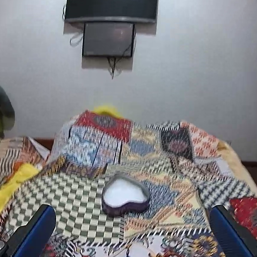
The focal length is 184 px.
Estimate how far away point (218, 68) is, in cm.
139.9
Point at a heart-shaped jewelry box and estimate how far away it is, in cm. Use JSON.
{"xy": [125, 198], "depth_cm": 37.5}
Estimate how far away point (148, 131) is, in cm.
88.3
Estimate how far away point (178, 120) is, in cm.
161.5
